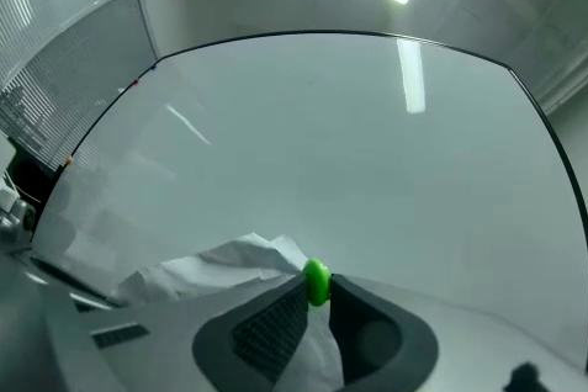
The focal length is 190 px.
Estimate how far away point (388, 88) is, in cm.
25.0
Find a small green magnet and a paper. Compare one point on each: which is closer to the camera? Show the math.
Small green magnet: at (317, 281), depth ≈ 9.1 cm
Paper: at (231, 261), depth ≈ 13.1 cm
Compare the depths: 9.1 < 13.1
Closer: small green magnet
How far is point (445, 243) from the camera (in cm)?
13.3
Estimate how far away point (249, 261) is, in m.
0.130
